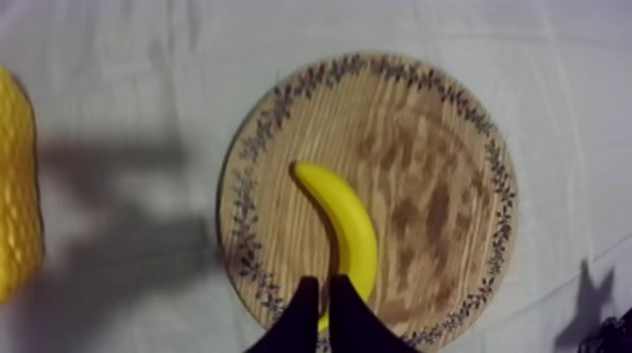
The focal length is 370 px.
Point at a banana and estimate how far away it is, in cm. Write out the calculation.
Location: (334, 195)
Endpoints: (318, 165), (373, 287)
Span in pixels = √((373 - 318)² + (287 - 165)²) = 134 px
Actual span ≈ 13.5 cm
Depth = focal length · actual span / span in pixels = 370 · 13.5 / 134 = 37.3 cm
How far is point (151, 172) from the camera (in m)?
0.327
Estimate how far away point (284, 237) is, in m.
0.347
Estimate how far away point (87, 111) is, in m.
0.316
